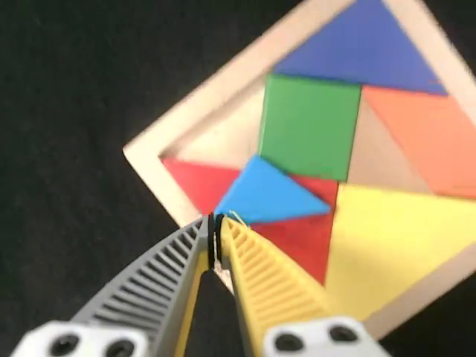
Report the depth value at the green square. (Unit: cm) Answer: 13.1 cm
Please work out how wide the green square is. (Unit: cm) Answer: 3.6 cm
Tell me the distance from the camera to the blue triangle. (Unit: cm) Answer: 12.8 cm
